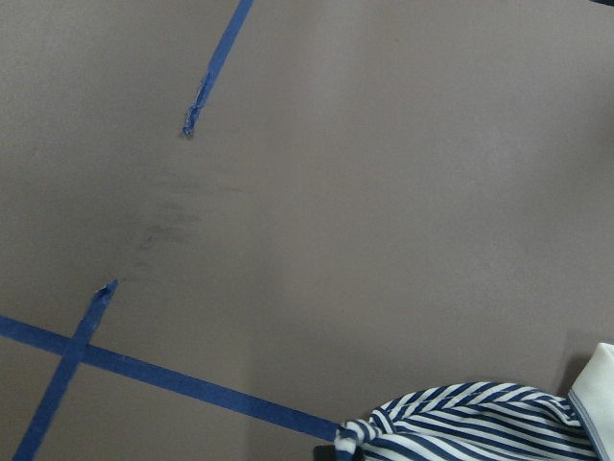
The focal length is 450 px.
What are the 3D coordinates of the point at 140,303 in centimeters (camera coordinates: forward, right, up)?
(25.7, -9.6, -4.1)

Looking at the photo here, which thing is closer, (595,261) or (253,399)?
(253,399)

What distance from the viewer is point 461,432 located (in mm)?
249

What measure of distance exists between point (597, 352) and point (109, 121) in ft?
1.112

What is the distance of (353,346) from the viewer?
0.262 m

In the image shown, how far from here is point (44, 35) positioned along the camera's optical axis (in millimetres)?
319

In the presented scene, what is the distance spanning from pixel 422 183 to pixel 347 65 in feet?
0.359

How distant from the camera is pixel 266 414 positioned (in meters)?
0.244

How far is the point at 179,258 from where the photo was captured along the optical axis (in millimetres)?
269

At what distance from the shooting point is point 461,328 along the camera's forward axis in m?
0.273

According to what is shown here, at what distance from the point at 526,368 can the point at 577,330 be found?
0.145 ft

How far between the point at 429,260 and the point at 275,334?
0.358 feet

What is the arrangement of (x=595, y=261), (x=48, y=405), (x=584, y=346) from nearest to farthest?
(x=48, y=405), (x=584, y=346), (x=595, y=261)

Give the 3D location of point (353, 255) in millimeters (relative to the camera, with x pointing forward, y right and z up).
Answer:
(283, 30, -15)

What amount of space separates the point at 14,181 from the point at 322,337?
214 mm

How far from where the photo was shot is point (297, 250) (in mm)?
280

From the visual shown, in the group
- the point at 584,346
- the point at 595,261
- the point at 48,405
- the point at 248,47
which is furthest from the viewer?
the point at 248,47

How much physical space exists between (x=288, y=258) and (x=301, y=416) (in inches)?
3.58

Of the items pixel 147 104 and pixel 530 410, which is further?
pixel 147 104

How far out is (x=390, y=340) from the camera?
266 millimetres

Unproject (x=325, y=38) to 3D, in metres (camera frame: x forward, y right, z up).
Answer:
(0.346, 0.014, 0.150)

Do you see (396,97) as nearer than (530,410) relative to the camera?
No

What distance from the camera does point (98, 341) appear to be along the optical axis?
247mm
